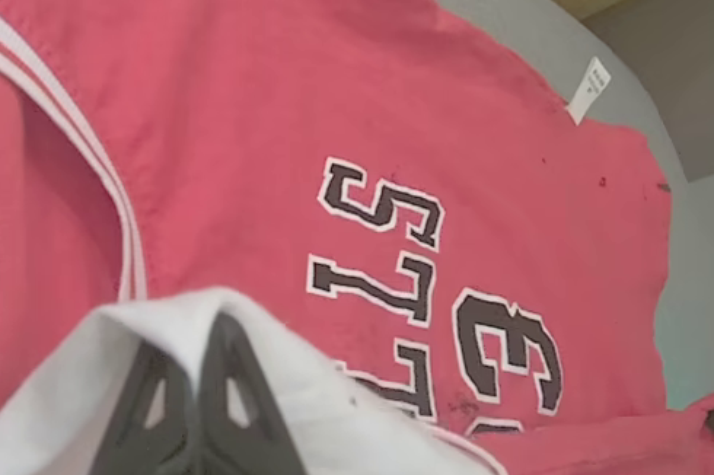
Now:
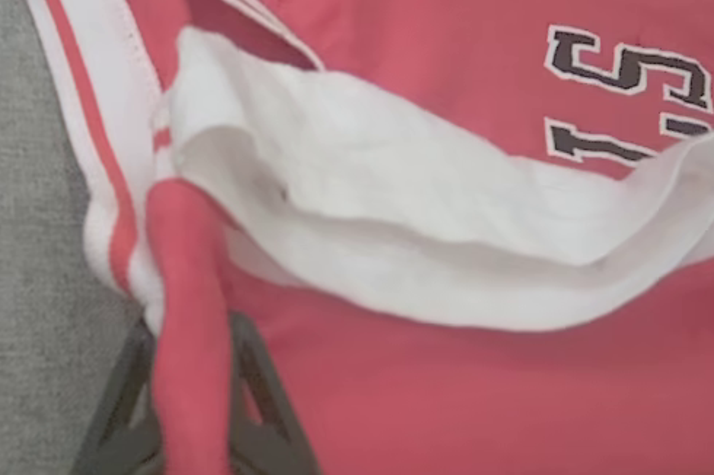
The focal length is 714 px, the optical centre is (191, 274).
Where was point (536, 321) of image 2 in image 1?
out of view
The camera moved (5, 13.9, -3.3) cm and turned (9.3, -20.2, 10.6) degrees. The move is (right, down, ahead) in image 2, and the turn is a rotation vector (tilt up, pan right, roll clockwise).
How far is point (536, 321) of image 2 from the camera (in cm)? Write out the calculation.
In image 1: out of view, so can't triangulate
Estimated depth ~ 14.4 cm
